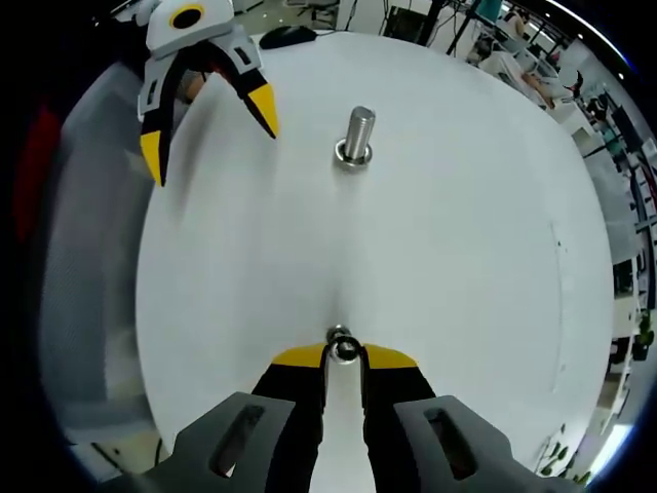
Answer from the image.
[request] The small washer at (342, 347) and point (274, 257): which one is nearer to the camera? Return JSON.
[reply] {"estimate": "small washer at (342, 347)"}
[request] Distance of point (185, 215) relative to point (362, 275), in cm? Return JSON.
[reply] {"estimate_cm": 18.2}
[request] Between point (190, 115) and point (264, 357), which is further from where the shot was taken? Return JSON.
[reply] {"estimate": "point (190, 115)"}
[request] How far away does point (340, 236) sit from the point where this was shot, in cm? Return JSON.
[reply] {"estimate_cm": 18.6}
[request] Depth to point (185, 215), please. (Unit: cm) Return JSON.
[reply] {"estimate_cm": 17.8}
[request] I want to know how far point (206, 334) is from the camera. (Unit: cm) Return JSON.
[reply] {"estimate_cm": 15.7}
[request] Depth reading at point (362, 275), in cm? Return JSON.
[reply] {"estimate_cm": 18.0}
